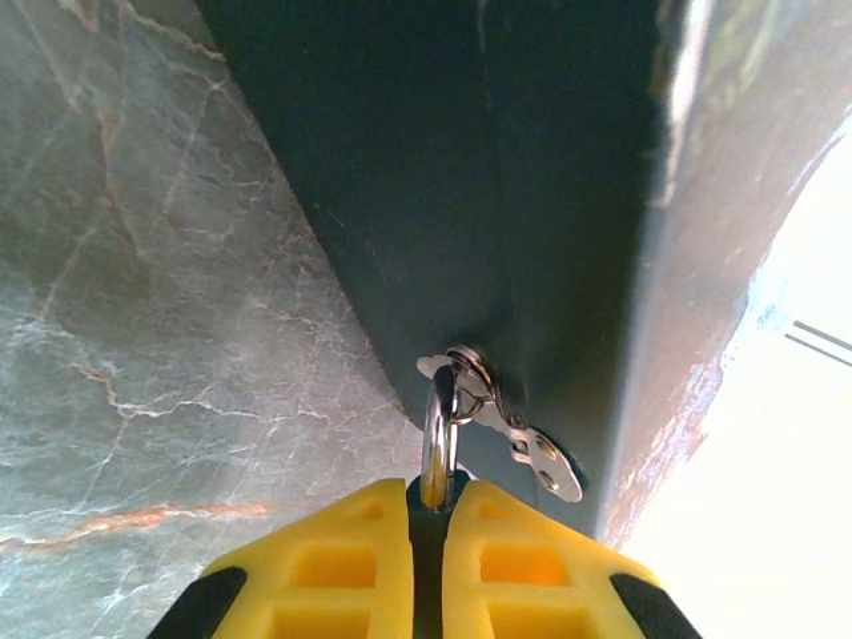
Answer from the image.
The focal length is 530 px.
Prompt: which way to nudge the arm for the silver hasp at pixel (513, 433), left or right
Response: right

